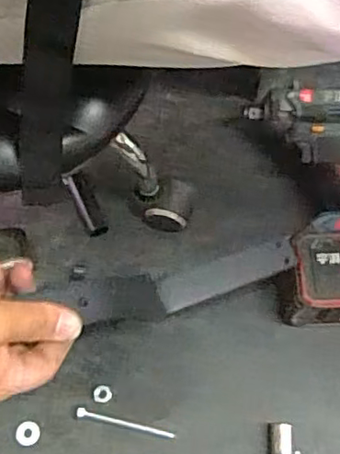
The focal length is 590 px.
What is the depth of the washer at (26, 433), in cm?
56.9
